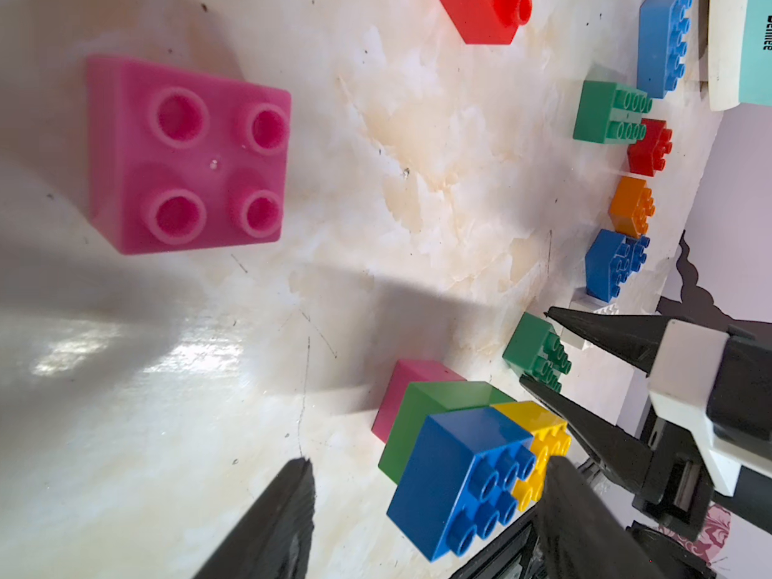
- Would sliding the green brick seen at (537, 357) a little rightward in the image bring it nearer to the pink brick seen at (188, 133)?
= no
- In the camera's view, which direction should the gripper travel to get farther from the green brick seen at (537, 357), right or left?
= left
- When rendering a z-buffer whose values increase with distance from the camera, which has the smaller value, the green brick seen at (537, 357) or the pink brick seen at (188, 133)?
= the pink brick
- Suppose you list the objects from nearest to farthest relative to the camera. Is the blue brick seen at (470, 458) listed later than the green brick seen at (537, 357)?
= no
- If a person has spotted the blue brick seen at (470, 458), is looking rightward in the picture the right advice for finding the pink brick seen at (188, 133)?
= no
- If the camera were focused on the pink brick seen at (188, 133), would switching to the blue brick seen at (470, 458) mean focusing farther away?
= yes
